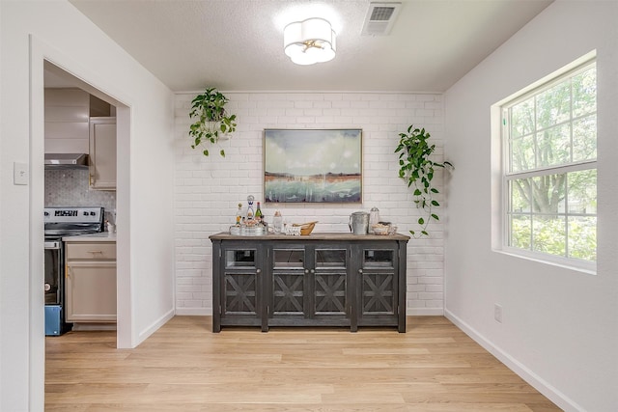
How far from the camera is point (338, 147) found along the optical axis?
12.4 feet

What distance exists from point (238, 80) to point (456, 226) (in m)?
2.67

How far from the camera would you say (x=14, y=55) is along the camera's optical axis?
1740 mm

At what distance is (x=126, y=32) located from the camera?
8.24ft

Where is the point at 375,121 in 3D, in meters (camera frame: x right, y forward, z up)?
(0.73, 3.81, 0.94)

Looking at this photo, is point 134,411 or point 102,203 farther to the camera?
point 102,203

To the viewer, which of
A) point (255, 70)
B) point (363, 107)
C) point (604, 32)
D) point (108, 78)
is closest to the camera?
point (604, 32)

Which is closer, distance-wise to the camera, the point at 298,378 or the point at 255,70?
the point at 298,378

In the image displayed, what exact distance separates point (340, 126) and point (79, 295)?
310 centimetres

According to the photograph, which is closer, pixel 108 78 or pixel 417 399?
pixel 417 399

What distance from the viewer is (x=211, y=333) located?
10.8 ft

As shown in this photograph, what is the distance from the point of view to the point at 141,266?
308 cm

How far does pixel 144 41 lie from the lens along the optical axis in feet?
8.68

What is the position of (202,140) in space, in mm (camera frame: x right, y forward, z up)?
(-1183, 3805, 728)

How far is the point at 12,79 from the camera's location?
5.65 ft

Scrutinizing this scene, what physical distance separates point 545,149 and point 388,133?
5.57 feet

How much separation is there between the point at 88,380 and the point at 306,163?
2.65 m

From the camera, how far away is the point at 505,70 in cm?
262

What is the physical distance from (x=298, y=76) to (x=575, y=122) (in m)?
2.26

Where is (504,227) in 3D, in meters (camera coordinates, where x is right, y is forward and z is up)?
(1.60, 2.80, -0.17)

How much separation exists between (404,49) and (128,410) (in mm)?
3169

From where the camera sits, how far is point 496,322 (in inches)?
108

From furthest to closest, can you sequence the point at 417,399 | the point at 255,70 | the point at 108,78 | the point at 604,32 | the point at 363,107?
the point at 363,107, the point at 255,70, the point at 108,78, the point at 417,399, the point at 604,32
